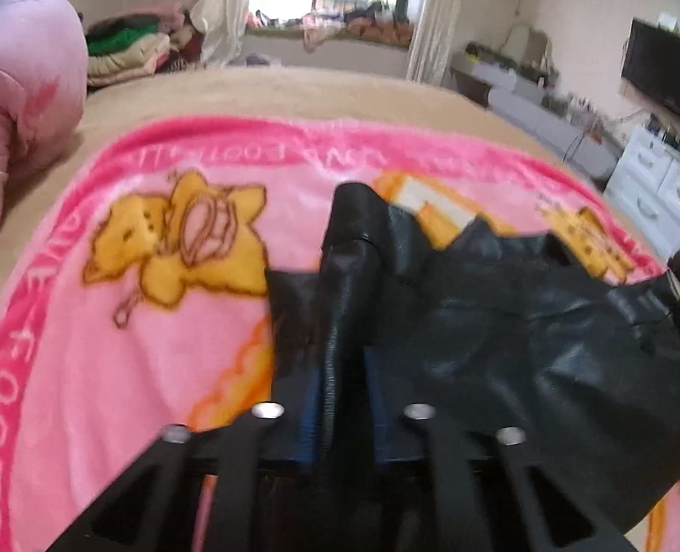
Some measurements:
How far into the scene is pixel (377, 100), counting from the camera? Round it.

Approximately 77 centimeters.

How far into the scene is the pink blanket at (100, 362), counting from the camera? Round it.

Approximately 15 centimeters.

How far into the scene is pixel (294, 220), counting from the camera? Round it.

Approximately 28 centimeters.

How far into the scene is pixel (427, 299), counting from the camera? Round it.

Approximately 20 centimeters.

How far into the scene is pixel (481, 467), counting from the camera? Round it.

Approximately 6 centimeters.

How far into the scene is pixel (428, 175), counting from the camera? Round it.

Approximately 40 centimeters.

